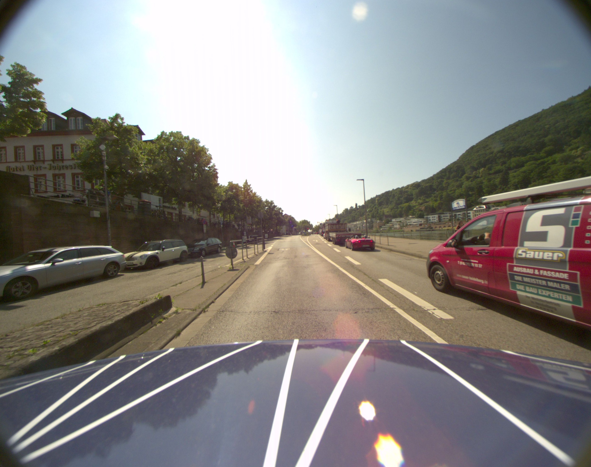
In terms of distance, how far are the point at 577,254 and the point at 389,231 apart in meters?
29.0

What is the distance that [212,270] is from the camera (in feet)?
35.0

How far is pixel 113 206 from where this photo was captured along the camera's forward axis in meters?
12.5

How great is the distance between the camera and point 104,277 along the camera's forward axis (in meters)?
8.59

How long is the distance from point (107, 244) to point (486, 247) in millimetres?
16113

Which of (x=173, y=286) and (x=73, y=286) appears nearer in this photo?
(x=173, y=286)

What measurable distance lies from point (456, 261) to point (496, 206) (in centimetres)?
127

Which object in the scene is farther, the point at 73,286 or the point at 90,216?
the point at 90,216

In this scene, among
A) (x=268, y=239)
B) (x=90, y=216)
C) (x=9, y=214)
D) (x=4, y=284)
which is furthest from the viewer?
(x=268, y=239)

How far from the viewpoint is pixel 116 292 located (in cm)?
700

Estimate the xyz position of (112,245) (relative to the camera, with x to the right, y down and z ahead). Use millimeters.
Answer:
(-10538, 538, 11850)

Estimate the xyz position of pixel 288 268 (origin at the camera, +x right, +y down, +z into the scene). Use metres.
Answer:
(-0.40, 1.55, 9.86)

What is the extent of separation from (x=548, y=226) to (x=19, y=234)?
50.6 ft

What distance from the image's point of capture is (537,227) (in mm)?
2931

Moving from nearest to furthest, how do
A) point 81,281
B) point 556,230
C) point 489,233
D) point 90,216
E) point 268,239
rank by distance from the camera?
point 556,230 < point 489,233 < point 81,281 < point 90,216 < point 268,239

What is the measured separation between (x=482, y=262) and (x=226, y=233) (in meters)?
26.6

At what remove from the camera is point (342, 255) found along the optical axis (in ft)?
44.4

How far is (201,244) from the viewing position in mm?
17719

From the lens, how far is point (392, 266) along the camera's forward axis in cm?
923

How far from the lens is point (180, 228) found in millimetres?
17921

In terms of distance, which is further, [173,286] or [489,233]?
[173,286]

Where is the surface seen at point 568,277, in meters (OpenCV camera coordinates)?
(3.24, 0.50, 2.47)

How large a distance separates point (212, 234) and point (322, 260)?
16.0 m
